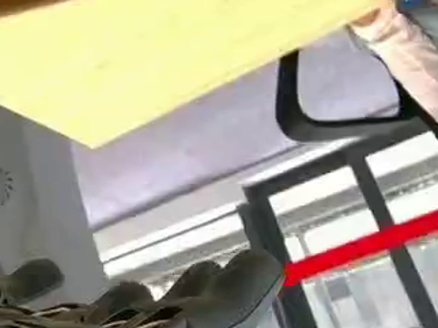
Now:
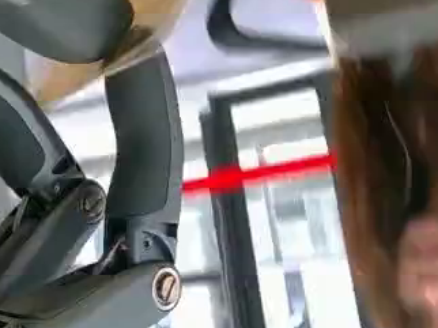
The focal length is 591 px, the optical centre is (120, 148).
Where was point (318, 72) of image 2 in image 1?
[348, 147]
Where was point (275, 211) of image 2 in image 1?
[334, 294]
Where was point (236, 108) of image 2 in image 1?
[273, 194]
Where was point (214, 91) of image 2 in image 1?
[247, 181]
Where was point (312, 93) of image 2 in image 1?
[346, 168]
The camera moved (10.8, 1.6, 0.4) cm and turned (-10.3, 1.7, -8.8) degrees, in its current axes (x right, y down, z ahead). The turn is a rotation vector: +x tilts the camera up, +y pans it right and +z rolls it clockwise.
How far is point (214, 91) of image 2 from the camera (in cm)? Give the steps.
Same point in image 1: (247, 181)
Lens distortion: small
With the camera's turn undone = (247, 181) rotated by (10.3, -1.7, 8.8) degrees = (231, 93)
Shift in x = 231 - 214 = 17 px
Pixels from centre = 231 - 120 = 111 px
Depth = (focal length * move right - pixels from centre * move ahead) / shift = (591 * 10.8 - 111 * 0.4) / 17 = (6382.8 - 44.4) / 17 = 6338.4 / 17 = 372.8 cm
